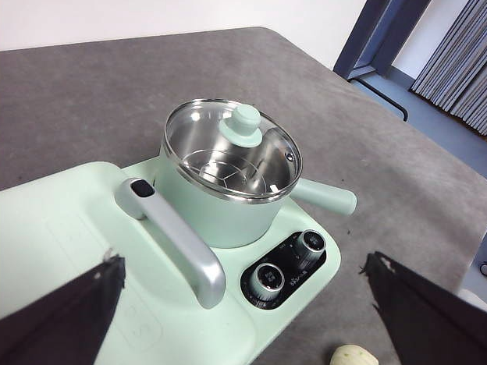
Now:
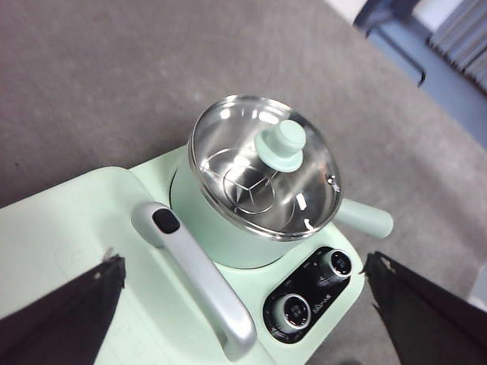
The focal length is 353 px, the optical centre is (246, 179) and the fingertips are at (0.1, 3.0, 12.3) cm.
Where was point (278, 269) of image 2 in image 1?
[255, 248]
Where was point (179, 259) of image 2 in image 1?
[154, 218]
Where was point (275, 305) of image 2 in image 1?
[250, 274]
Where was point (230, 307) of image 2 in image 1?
[200, 254]
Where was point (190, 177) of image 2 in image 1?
[167, 162]
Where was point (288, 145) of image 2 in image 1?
[246, 122]
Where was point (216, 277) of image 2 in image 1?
[188, 231]
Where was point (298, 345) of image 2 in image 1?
[275, 311]
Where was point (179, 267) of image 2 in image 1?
[157, 228]
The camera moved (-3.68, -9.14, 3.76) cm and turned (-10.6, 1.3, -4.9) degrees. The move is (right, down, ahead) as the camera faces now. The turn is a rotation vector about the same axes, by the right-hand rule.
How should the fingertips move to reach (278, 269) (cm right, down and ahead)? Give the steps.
Same point in image 1: (255, 248)
Lens distortion: small
Corrected for the turn = (255, 248) rotated by (10.6, -1.3, 4.9) degrees = (244, 182)
Parallax in y = 182 - 269 = -87 px
Pixels from centre = 182 - 179 = 3 px
Depth = (focal length * move down - pixels from centre * move ahead) / parallax = (353 * (-9.14) - 3 * 3.76) / (-87) = (-3226.42 - 11.28) / (-87) = -3237.7 / (-87) = 37.2 cm
Right of the camera = (x - centre x) * depth / focal length = (278 - 246) * 37.2 / 353 = 3.4 cm
Down from the camera = (y - centre y) * depth / focal length = (269 - 179) * 37.2 / 353 = 9.5 cm
From the fingertips = (right, down, depth) - fingertips = (3.4, 9.5, 37.2) - (0.1, 3.0, 12.3) = (3.3, 6.5, 24.9) cm
Between the fingers? no
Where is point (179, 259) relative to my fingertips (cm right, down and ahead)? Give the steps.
Same point in image 1: (154, 218)
Lens distortion: small
Corrected for the turn = (154, 218) rotated by (10.6, -1.3, 4.9) degrees = (145, 144)
Parallax in y = 144 - 259 = -115 px
Pixels from centre = 144 - 179 = -35 px
Depth = (focal length * move down - pixels from centre * move ahead) / parallax = (353 * (-9.14) - (-35) * 3.76) / (-115) = (-3226.42 - (-131.6)) / (-115) = -3094.82 / (-115) = 26.9 cm
Right of the camera = (x - centre x) * depth / focal length = (179 - 246) * 26.9 / 353 = -5.1 cm
Down from the camera = (y - centre y) * depth / focal length = (259 - 179) * 26.9 / 353 = 6.1 cm
From the fingertips = (right, down, depth) - fingertips = (-5.1, 6.1, 26.9) - (0.1, 3.0, 12.3) = (-5.2, 3.1, 14.6) cm
Between the fingers? no
